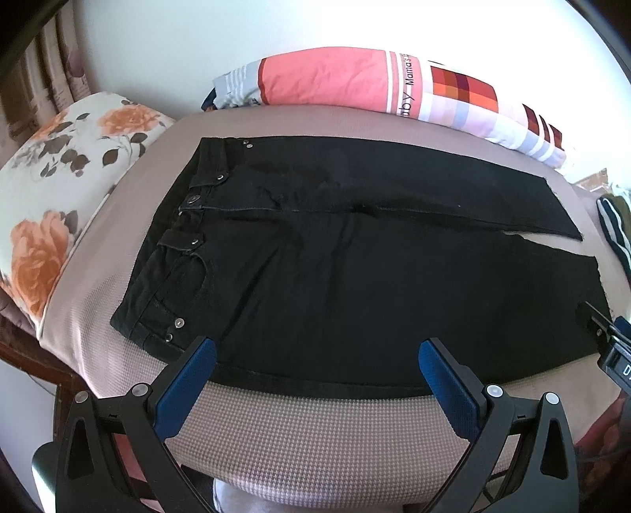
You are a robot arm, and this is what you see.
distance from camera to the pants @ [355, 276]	246 millimeters
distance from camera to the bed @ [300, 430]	169 millimeters
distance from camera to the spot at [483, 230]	278 millimeters
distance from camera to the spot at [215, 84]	479 millimeters
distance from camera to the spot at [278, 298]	236 millimeters
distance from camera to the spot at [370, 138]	407 millimeters
